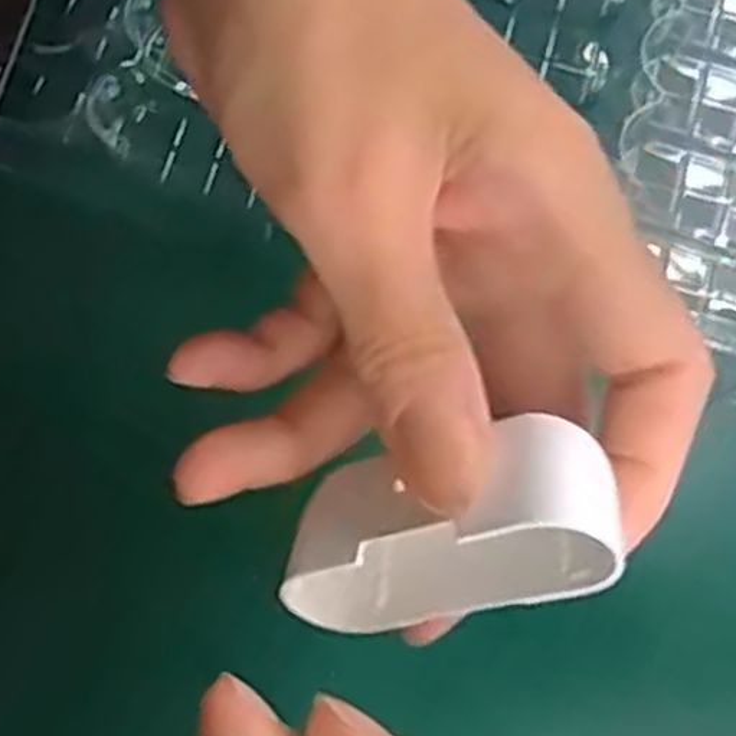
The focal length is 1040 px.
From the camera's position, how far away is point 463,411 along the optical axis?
0.601 feet

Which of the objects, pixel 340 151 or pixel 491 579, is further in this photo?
pixel 491 579

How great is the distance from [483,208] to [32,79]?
0.197 metres

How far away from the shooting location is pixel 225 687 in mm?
181

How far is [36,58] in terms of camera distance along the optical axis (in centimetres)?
31.9

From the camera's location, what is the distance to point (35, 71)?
32.0 centimetres

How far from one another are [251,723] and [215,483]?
4.3cm

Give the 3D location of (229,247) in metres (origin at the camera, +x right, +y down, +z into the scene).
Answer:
(-0.043, -0.038, 0.316)

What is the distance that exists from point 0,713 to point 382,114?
9.28 inches

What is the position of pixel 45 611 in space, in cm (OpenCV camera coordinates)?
(-10.2, 7.6, 32.9)

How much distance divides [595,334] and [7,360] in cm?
21.2

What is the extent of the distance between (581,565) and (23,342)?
0.699 feet

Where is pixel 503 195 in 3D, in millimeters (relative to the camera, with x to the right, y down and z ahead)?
(23, -30, 181)

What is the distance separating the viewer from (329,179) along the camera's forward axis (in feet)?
0.550

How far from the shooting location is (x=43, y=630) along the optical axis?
0.327m

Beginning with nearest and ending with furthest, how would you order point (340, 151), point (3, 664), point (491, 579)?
point (340, 151) → point (491, 579) → point (3, 664)

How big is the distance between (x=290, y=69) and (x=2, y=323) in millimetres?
199

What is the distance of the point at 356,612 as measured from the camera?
20.6 cm

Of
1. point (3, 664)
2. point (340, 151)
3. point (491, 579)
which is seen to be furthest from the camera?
point (3, 664)

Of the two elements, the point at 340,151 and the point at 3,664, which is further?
the point at 3,664

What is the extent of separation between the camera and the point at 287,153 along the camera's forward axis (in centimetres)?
16.9

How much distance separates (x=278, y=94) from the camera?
167 mm
